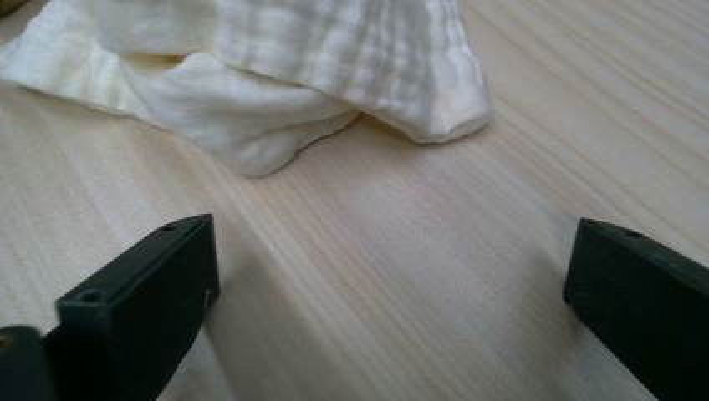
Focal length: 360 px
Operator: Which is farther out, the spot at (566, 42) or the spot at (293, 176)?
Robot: spot at (566, 42)
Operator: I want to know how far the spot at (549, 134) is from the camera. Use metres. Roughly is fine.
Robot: 0.12
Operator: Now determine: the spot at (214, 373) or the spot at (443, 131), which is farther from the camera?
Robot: spot at (443, 131)
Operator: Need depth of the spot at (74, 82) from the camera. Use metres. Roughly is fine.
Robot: 0.12
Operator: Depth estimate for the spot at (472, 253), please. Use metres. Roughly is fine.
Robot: 0.10
